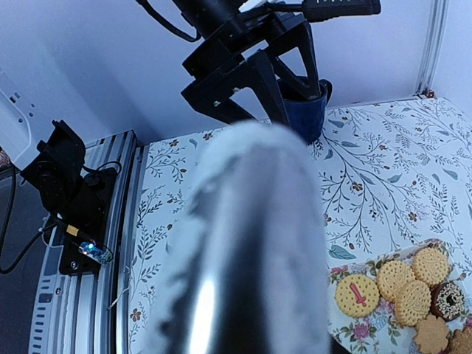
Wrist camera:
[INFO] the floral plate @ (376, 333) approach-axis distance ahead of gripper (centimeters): 4.1
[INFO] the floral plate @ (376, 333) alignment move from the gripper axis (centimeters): 13.7 right, then 13.5 down
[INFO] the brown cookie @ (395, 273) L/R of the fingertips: right
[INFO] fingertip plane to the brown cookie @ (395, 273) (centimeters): 9.0
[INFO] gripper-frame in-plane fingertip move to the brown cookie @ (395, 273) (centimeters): 16.9 right, then 10.1 down
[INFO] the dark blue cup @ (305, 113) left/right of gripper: right
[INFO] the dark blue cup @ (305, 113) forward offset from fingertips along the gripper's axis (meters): 0.287
